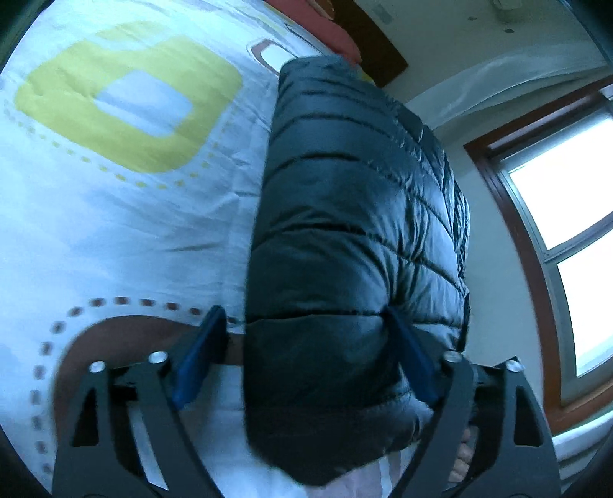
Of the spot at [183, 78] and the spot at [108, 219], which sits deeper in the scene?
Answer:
The spot at [183, 78] lies farther out.
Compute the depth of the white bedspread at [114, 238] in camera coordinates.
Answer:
It's 7.6 cm away.
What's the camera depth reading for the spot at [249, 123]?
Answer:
Approximately 16.2 cm.
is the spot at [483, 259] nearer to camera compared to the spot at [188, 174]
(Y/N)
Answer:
N
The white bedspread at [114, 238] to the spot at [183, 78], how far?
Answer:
approx 13.6 cm
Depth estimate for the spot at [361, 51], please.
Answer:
I'd estimate 116.0 cm.
